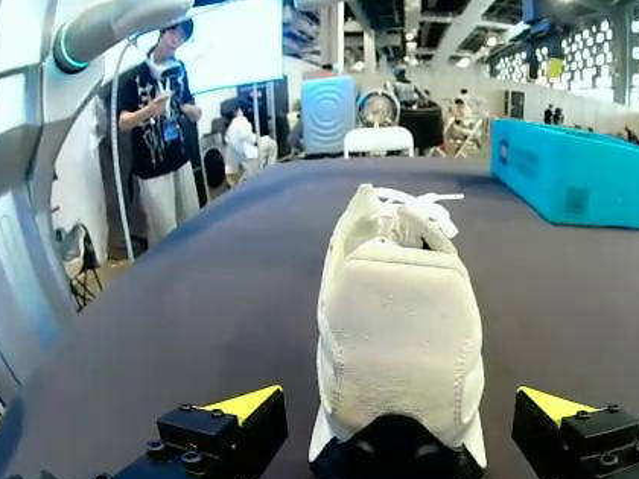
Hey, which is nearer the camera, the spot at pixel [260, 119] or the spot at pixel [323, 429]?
the spot at pixel [323, 429]

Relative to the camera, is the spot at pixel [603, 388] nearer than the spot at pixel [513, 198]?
yep

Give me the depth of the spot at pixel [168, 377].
21.9 cm

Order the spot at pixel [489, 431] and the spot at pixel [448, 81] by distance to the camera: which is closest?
the spot at pixel [489, 431]

